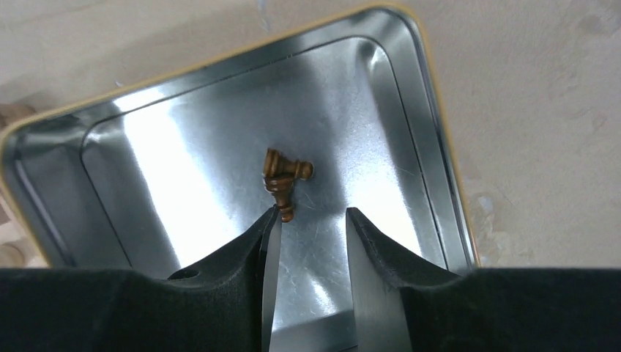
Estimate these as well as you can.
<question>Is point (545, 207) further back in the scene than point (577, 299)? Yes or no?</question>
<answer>Yes.</answer>
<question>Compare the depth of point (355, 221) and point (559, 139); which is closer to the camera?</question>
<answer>Point (355, 221).</answer>
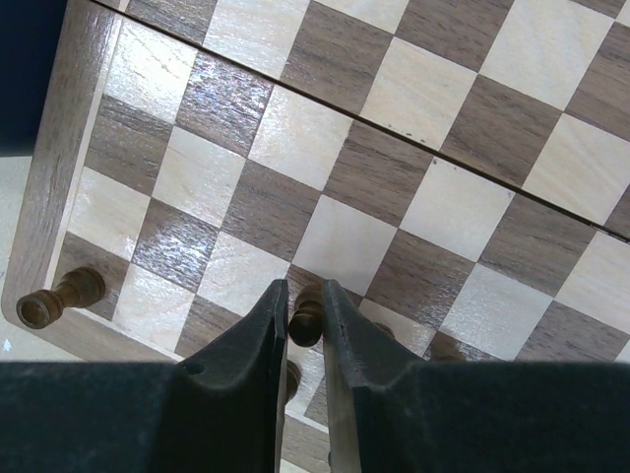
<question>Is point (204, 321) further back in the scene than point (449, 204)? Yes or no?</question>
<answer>Yes.</answer>
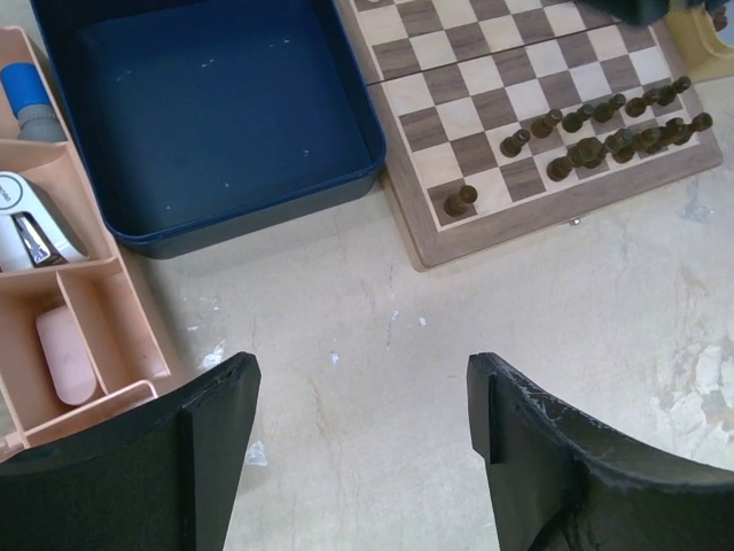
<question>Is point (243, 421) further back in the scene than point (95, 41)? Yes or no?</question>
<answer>No.</answer>
